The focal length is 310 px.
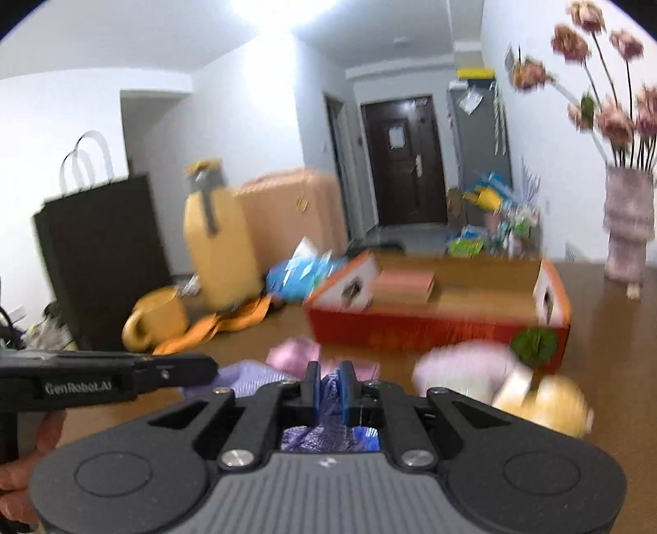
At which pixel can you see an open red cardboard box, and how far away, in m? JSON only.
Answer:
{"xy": [411, 333], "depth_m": 0.341}

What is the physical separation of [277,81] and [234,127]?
69.7cm

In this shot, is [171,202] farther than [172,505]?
Yes

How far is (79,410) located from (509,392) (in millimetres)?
556

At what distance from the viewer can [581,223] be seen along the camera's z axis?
998 millimetres

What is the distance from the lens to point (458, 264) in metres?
0.492

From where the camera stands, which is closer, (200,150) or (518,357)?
(518,357)

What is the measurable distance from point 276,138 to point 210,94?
111.4 cm

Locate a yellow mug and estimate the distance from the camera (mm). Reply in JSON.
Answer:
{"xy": [160, 316], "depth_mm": 493}

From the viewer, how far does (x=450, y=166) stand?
4.097 m

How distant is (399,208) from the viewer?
4.684 metres

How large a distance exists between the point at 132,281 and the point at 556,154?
74.68 inches

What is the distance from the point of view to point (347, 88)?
3860mm

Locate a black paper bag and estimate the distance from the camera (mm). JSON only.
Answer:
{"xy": [99, 255], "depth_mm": 440}

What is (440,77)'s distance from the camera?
11.492ft

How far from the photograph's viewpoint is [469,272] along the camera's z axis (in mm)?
485

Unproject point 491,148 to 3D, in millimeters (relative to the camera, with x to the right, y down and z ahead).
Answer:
(1569, -1430, 2411)

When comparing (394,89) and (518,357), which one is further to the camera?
(394,89)

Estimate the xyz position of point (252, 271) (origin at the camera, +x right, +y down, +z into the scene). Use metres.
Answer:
(-0.167, -0.053, 0.644)

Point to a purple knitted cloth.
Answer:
[246, 378]

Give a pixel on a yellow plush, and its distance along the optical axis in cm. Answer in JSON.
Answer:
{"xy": [546, 407], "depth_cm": 17.3}

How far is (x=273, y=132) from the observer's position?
269.0cm
